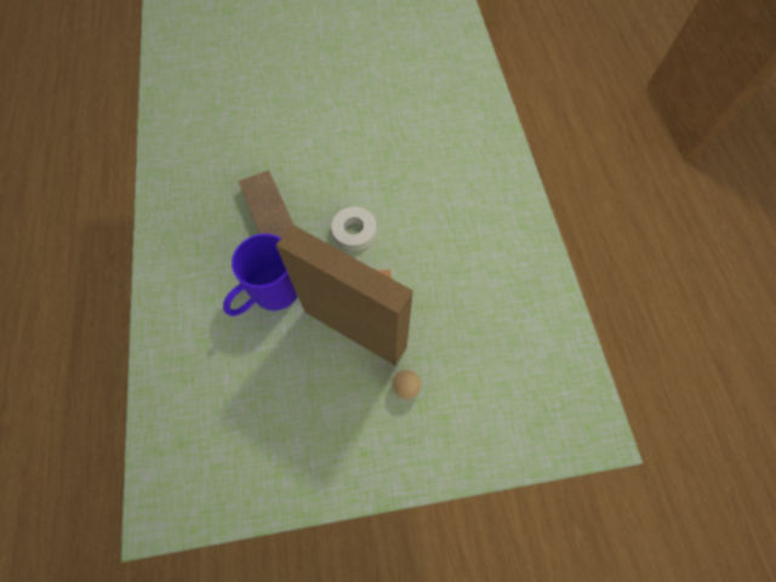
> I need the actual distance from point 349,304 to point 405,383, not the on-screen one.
14.6 cm.
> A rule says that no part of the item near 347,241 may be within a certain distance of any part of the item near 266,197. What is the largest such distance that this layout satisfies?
5.3 cm.
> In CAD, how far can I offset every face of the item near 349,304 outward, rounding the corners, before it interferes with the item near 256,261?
1.9 cm.
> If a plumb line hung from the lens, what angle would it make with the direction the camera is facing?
24 deg.
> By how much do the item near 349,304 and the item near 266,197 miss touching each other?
10.1 cm.
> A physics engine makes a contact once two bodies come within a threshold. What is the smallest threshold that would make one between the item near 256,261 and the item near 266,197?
2.4 cm.
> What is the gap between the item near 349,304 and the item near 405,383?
1.4 cm.
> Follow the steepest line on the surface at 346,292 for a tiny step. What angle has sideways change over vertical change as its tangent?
0 deg.
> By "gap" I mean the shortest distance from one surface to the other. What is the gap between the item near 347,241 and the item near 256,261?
7.9 cm.
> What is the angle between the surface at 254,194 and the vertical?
90 deg.
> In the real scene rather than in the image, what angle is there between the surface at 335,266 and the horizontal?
0 deg.
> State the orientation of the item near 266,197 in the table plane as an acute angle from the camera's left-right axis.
65 deg.
